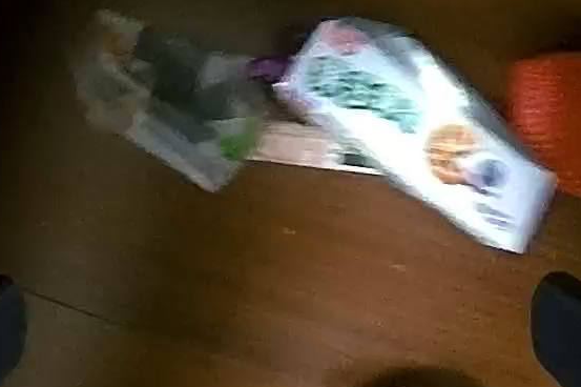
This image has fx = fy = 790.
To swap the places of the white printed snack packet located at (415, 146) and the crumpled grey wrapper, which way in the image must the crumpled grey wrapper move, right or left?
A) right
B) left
A

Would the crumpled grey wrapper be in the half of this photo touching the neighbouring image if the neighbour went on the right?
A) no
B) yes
A

